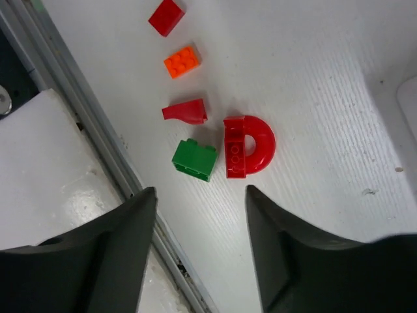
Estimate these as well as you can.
Question: Compute the depth of the red arch at pixel (247, 146) in camera coordinates.
(A) 21.6 centimeters (B) 12.9 centimeters (C) 7.7 centimeters (D) 36.1 centimeters
Answer: (A)

Question: To grab the metal rail at pixel (97, 137), do I steer left or right?
(A) left (B) right
Answer: (A)

Question: Is the orange brick at pixel (181, 62) right of the gripper or left of it?
(A) left (B) right
Answer: (A)

